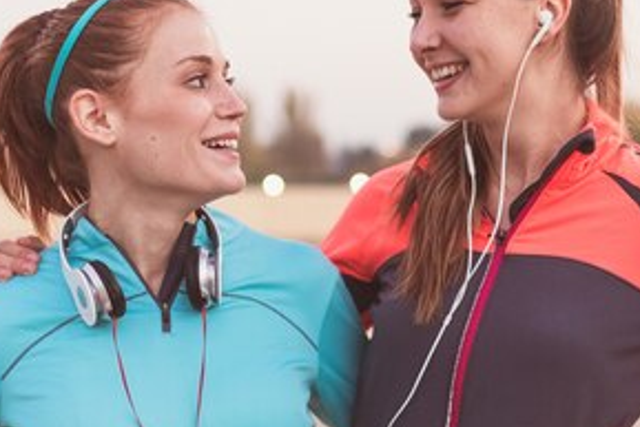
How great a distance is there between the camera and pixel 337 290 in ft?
6.65

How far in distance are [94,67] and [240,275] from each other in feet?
1.33

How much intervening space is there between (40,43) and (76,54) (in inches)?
3.8

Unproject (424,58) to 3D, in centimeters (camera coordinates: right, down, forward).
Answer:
(17, -25, 194)

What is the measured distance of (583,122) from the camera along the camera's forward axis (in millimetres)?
1973

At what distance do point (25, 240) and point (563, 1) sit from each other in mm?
970

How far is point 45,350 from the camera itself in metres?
1.74

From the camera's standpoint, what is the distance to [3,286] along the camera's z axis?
1.81 m

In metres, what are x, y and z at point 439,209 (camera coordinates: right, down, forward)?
(0.20, -0.01, 1.94)

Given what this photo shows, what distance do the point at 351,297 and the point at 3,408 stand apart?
66cm

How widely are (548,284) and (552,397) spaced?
170 mm

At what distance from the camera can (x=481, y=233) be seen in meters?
1.88

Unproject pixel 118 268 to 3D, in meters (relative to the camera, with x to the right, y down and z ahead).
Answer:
(-0.31, 0.09, 1.83)

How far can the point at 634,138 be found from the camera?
216 cm

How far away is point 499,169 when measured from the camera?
1.96m

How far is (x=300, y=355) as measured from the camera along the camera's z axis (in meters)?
1.87

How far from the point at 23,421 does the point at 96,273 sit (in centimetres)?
24

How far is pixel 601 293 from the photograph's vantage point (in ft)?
5.63

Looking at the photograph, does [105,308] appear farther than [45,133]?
No
